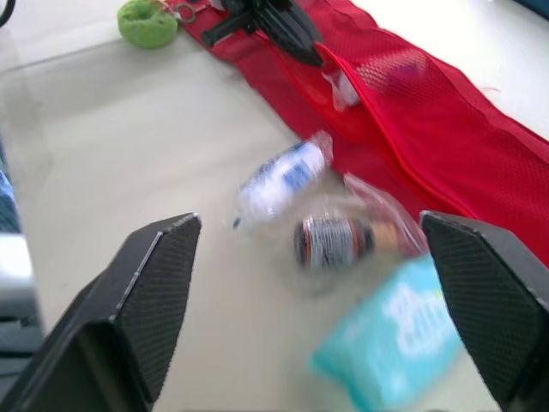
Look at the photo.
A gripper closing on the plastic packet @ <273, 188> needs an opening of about 3.2 centimetres.
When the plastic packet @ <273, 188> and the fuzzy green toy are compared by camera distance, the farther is the fuzzy green toy.
